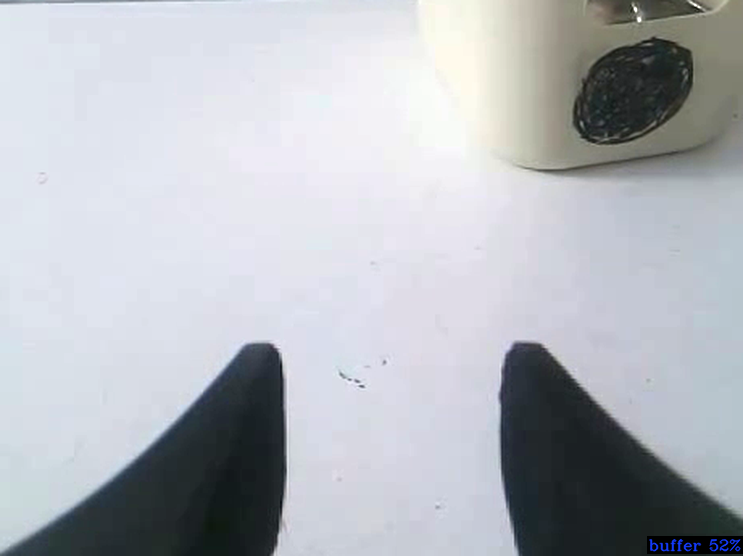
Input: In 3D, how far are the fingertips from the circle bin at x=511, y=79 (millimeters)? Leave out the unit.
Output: 323
